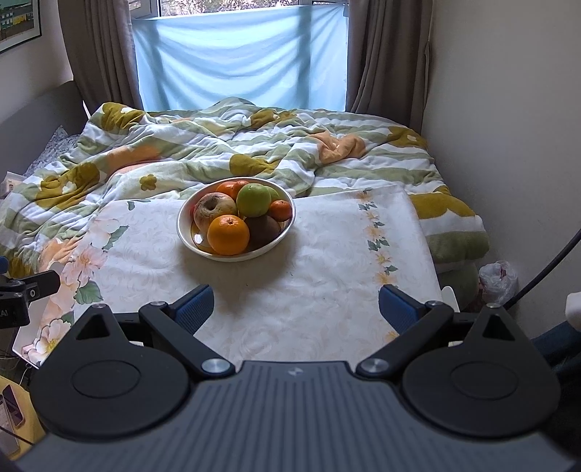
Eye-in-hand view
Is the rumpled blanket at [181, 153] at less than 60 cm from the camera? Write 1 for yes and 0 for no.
0
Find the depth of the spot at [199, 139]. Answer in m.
around 0.989 m
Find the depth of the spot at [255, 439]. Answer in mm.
around 36 mm
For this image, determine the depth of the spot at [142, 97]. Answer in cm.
around 138.7 cm
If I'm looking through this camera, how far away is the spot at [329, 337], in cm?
around 30.8 cm
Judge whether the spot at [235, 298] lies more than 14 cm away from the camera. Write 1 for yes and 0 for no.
1
